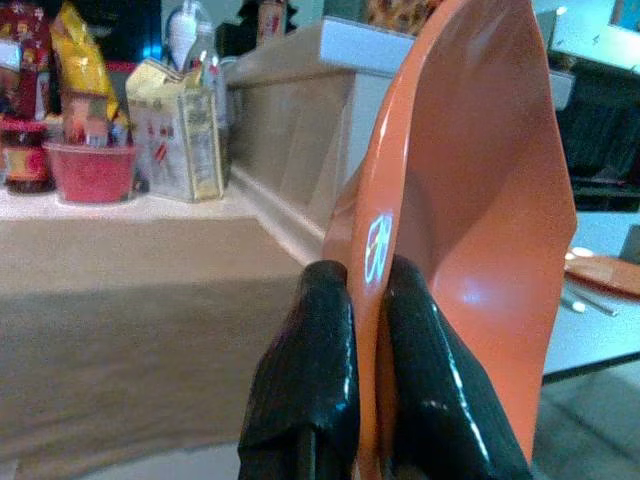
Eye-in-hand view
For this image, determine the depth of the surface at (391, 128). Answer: 84 millimetres.
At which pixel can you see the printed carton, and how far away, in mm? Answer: (179, 136), 648 millimetres
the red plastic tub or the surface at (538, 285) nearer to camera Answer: The surface at (538, 285).
